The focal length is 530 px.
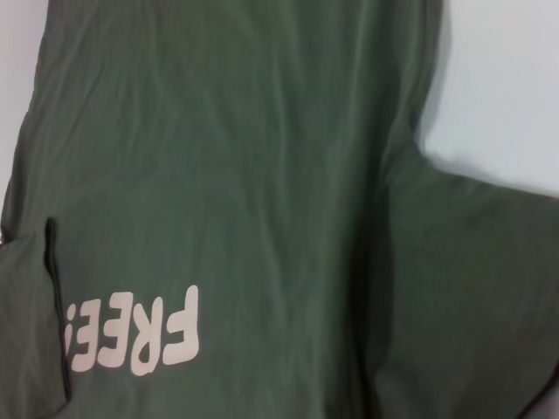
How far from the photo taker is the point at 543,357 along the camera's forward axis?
0.192 metres

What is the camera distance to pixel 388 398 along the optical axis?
22.6 centimetres

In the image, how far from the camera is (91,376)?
0.390 m

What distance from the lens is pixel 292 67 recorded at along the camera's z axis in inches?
12.85

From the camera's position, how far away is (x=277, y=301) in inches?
11.17

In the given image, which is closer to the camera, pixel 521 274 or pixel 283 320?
pixel 521 274

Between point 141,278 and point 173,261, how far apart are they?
3.6cm

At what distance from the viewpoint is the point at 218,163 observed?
1.153 ft

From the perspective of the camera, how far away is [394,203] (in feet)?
0.823

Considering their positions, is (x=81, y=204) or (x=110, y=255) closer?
(x=110, y=255)

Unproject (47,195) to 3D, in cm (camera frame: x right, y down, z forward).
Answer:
(-23.1, -1.5, 52.1)

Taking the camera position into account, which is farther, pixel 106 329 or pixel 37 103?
pixel 37 103

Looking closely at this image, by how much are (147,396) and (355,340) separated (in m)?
0.165

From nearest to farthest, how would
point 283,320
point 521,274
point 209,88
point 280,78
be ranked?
point 521,274, point 283,320, point 280,78, point 209,88

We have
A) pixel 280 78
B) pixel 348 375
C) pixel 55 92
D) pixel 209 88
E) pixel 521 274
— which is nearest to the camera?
pixel 521 274

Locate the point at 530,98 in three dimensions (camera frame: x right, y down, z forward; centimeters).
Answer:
(10.3, -4.7, 22.3)

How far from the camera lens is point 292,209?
0.967 ft

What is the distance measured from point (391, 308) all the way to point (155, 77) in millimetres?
298

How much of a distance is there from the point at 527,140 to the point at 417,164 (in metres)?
0.048

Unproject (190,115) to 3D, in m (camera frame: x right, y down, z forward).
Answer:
(-0.069, -0.071, 0.390)

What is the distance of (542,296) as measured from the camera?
19.8 cm

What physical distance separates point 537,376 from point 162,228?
10.24 inches

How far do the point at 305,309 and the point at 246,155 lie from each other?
0.114 meters
